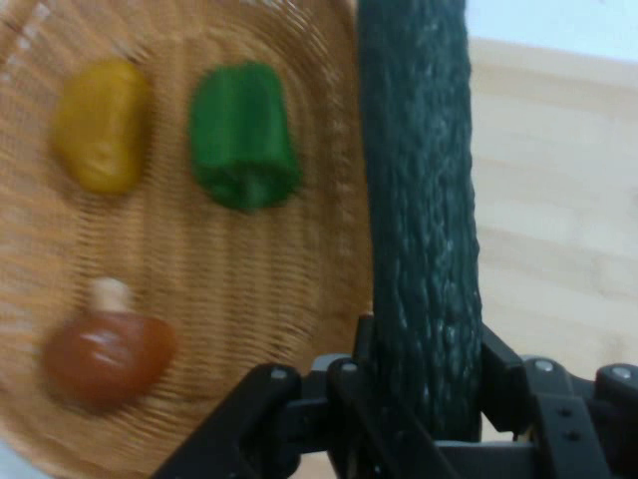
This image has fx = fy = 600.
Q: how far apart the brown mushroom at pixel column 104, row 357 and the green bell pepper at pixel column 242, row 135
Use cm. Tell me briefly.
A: About 14.9 centimeters apart.
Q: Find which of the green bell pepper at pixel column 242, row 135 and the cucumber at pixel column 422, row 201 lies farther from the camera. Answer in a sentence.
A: The more distant is the green bell pepper.
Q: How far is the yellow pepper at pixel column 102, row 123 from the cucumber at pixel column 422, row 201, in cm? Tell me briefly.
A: approx 29.0 centimeters
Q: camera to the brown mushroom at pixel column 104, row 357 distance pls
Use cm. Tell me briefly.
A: Approximately 34.3 centimeters.
